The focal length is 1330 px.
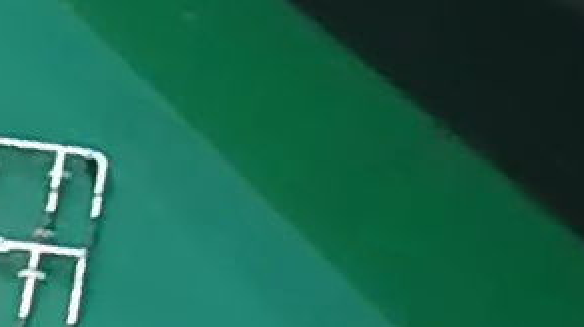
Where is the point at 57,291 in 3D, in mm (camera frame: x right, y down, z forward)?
(-112, 61, 633)

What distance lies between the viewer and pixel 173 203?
2.259 ft

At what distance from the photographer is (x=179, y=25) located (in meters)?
0.824

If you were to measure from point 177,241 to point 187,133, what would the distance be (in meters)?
0.077

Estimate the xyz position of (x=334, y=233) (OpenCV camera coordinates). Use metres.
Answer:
(0.021, 0.035, 0.681)

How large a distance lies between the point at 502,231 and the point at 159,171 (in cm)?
17.8

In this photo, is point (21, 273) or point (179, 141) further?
point (179, 141)

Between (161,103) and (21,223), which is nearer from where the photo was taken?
(21,223)

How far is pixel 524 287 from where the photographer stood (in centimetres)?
65.8

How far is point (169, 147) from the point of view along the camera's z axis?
718mm

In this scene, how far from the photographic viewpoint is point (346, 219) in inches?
26.79

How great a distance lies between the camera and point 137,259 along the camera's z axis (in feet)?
2.183

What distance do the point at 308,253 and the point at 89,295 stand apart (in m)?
0.114

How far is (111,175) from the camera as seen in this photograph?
693mm

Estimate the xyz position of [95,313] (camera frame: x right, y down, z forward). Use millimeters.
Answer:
(-94, 72, 635)

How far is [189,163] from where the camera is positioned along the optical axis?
711 mm

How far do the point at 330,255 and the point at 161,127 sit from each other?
125 millimetres

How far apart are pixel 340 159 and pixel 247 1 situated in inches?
6.20

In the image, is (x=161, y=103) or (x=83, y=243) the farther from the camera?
(x=161, y=103)

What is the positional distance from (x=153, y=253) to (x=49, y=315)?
0.223 feet

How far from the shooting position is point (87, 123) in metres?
0.727
